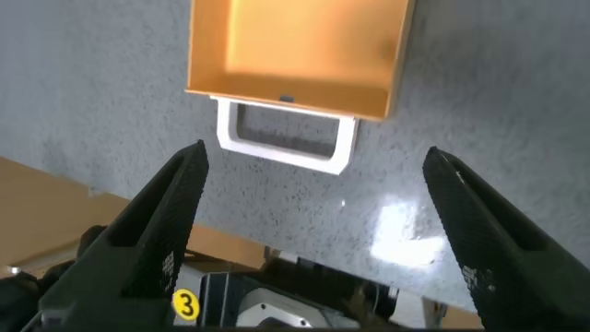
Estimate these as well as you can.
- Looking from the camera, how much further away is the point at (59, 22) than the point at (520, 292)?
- about 0.372 m
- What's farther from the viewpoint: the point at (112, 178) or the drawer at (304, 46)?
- the point at (112, 178)
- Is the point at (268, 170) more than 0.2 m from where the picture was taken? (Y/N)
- Y
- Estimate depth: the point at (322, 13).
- about 0.289 m
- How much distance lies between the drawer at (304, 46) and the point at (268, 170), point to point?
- about 0.138 m
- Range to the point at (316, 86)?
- about 0.304 m
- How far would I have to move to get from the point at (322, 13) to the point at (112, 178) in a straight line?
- about 0.382 m
